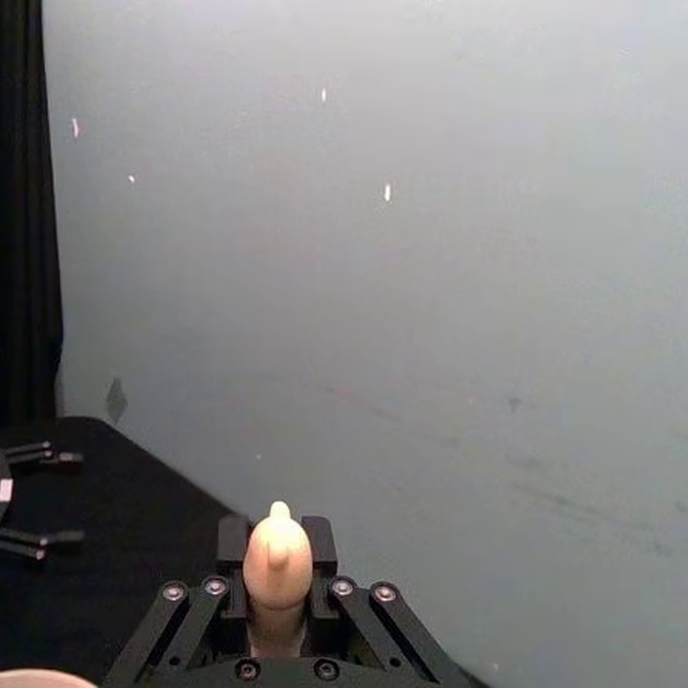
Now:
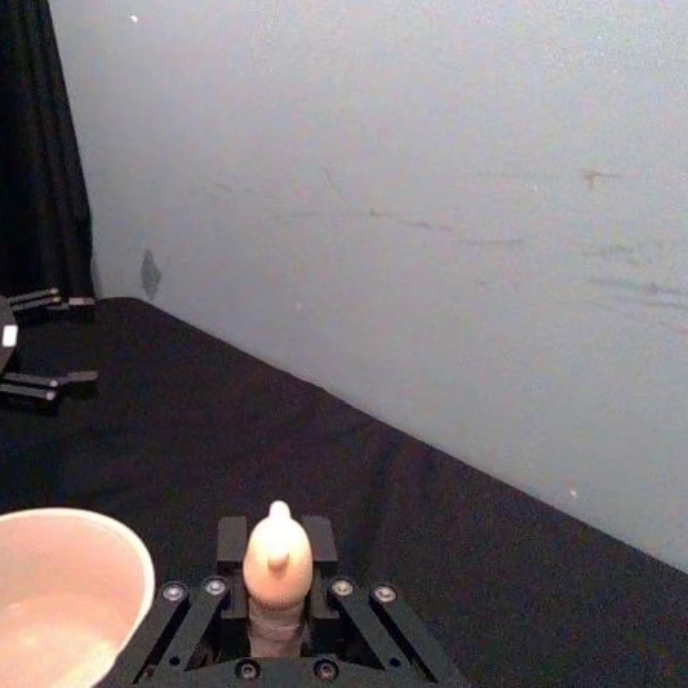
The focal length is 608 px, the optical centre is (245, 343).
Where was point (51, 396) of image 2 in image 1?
[40, 555]
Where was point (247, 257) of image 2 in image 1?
[214, 405]
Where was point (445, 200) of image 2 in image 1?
[396, 395]
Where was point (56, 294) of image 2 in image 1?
[47, 448]
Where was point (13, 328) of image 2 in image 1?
[8, 482]
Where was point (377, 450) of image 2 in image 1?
hidden
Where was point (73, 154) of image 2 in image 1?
[53, 277]
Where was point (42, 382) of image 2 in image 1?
[32, 540]
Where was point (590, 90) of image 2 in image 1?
[513, 335]
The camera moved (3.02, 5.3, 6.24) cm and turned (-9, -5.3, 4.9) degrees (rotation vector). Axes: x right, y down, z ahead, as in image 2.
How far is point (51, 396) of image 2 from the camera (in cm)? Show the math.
Match in image 1: (40, 555)
Lens distortion: small
Corrected for the turn = (40, 555) rotated by (9, 5.3, -4.9) degrees = (122, 462)
Disparity in x = 122 - 51 = 71 px
Pixels from centre = 122 - 245 = -123 px
Depth = (focal length · move right - pixels from centre · move ahead) / disparity = (608 · 3.02 - (-123) · 6.24) / 71 = (1836.16 - (-767.52)) / 71 = 2603.68 / 71 = 36.7 cm
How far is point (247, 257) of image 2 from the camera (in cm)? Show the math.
Match in image 1: (214, 405)
Lens distortion: small
Corrected for the turn = (214, 405) rotated by (9, 5.3, -4.9) degrees = (272, 309)
Disparity in y = 309 - 257 = 52 px
Pixels from centre = 309 - 343 = -34 px
Depth = (focal length · move down - pixels from centre · move ahead) / disparity = (608 · 5.3 - (-34) · 6.24) / 52 = (3222.4 - (-212.16)) / 52 = 3434.56 / 52 = 66.0 cm
